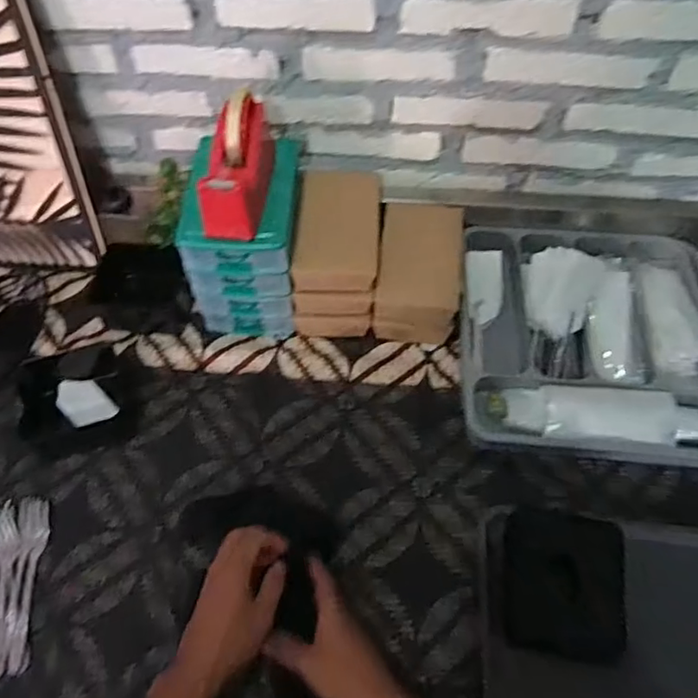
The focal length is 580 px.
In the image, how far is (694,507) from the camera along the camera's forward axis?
747 millimetres

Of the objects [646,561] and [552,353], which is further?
[552,353]

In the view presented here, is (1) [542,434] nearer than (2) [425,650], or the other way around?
(2) [425,650]

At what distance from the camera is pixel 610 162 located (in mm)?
838

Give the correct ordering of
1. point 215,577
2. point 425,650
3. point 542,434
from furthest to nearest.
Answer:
point 542,434, point 425,650, point 215,577

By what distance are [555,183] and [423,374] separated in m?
0.350

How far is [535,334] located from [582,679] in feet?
1.328

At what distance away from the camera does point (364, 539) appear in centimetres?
71.6

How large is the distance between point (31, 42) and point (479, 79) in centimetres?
55.0

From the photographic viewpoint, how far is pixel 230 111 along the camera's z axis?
0.636 m

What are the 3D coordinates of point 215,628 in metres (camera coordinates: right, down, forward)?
(-0.122, 0.245, 0.523)

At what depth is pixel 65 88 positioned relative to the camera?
2.508 feet

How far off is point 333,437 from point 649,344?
1.435 feet

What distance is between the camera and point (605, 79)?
722 millimetres

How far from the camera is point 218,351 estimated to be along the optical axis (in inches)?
33.01

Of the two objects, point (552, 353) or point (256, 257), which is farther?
point (552, 353)

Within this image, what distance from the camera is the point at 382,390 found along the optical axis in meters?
0.818

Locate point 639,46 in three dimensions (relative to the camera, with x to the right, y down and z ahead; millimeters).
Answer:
(333, -356, 688)

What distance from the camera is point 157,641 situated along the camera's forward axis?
0.651 metres

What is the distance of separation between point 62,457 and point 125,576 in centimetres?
18.0

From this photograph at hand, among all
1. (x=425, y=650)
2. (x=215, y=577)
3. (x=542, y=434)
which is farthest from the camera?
(x=542, y=434)

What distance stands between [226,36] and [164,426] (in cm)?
50.9

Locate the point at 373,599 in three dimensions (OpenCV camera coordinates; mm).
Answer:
(22, 280, 681)
